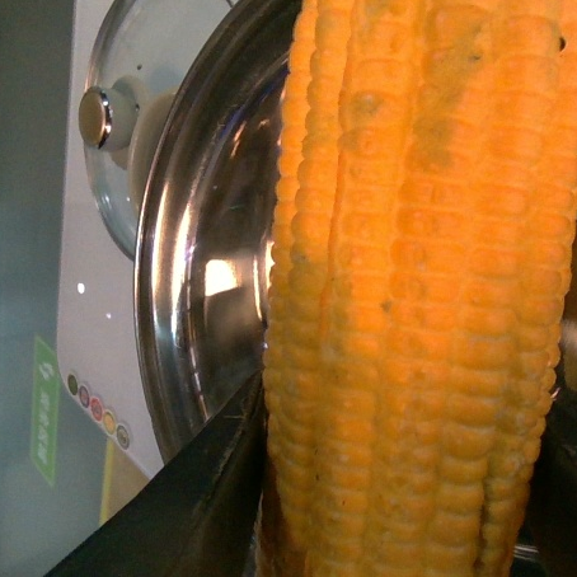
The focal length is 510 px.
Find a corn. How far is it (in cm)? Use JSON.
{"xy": [441, 113], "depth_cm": 6.6}
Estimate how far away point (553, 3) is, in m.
0.065
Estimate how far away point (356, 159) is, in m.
0.069
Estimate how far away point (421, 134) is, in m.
0.067
